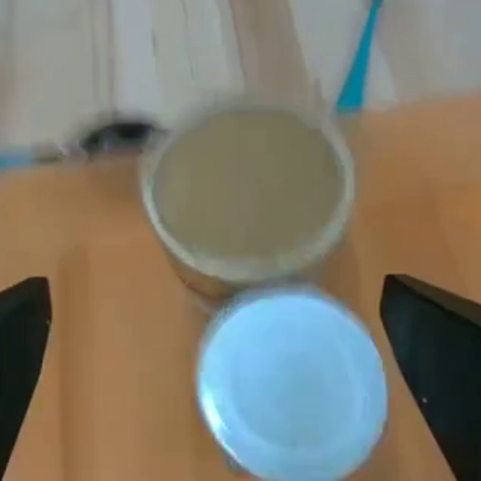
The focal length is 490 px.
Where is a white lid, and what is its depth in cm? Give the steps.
Position in the image: (289, 381)
Opposite edges: (198, 383), (386, 383)
Size in pixels = 386 - 198 = 188 px
True size: about 4.4 cm
Depth = focal length * true size / size in pixels = 490 * 4.4 / 188 = 11.5 cm
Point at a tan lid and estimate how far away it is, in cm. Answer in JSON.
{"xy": [251, 201], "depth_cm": 13.6}
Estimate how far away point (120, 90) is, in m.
0.30
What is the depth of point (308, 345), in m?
0.12
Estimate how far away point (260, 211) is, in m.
0.13
